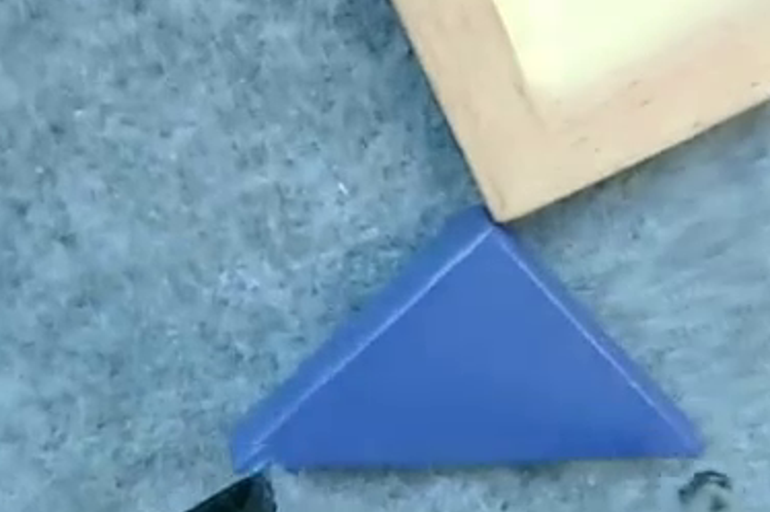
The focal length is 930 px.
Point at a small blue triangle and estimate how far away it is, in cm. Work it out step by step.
Pixel: (470, 364)
Opposite edges: (455, 217), (467, 466)
Size in pixels = sqrt((467 - 455)^2 + (466 - 217)^2) = 249 px
True size: about 3.3 cm
Distance from the camera = focal length * true size / size in pixels = 930 * 3.3 / 249 = 12.3 cm
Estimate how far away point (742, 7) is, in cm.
10.3
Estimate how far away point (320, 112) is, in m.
0.111
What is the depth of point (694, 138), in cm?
11.3
